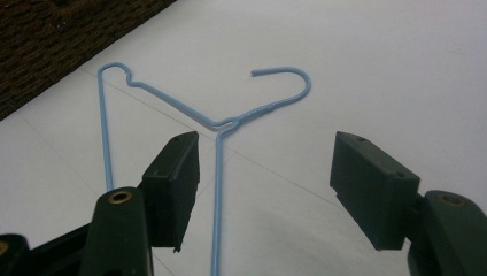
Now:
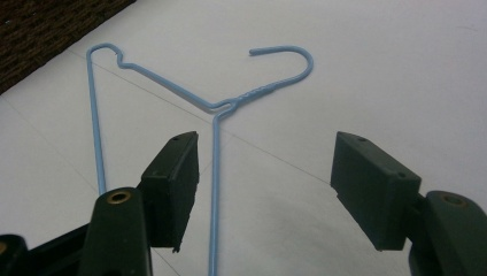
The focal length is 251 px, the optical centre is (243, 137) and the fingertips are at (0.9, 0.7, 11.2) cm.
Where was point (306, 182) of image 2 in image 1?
[303, 197]
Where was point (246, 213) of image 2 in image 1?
[246, 226]
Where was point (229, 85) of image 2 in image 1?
[231, 104]
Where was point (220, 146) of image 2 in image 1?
[222, 162]
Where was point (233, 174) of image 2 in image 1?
[235, 189]
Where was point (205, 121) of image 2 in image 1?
[208, 138]
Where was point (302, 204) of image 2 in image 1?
[299, 218]
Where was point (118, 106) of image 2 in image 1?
[127, 123]
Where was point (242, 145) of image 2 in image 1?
[244, 161]
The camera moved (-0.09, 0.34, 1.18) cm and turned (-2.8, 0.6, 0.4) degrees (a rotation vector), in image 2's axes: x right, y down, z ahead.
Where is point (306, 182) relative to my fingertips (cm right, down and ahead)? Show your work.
Same point in image 1: (303, 197)
Lens distortion: small
Corrected for the turn = (303, 197) rotated by (2.8, -0.6, -0.4) degrees = (300, 184)
Disparity in x = 300 - 306 = -6 px, too small to triangulate
Estimated depth ≈ 15.5 cm
Right of the camera = (x - centre x) * depth / focal length = (306 - 243) * 15.5 / 251 = 3.9 cm
Down from the camera = (y - centre y) * depth / focal length = (182 - 137) * 15.5 / 251 = 2.8 cm
Offset = (right, down, depth) - fingertips = (3.9, 2.8, 15.5) - (0.9, 0.7, 11.2) = (3.0, 2.1, 4.3) cm
Between the fingers? no
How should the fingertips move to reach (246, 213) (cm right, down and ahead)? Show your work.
Same point in image 1: (246, 226)
Lens distortion: small
Corrected for the turn = (246, 226) rotated by (2.8, -0.6, -0.4) degrees = (244, 212)
Disparity in x = 244 - 246 = -2 px, too small to triangulate
Estimated depth ≈ 15.2 cm
Right of the camera = (x - centre x) * depth / focal length = (246 - 243) * 15.2 / 251 = 0.2 cm
Down from the camera = (y - centre y) * depth / focal length = (213 - 137) * 15.2 / 251 = 4.6 cm
Offset = (right, down, depth) - fingertips = (0.2, 4.6, 15.2) - (0.9, 0.7, 11.2) = (-0.7, 3.9, 4.0) cm
Between the fingers? no
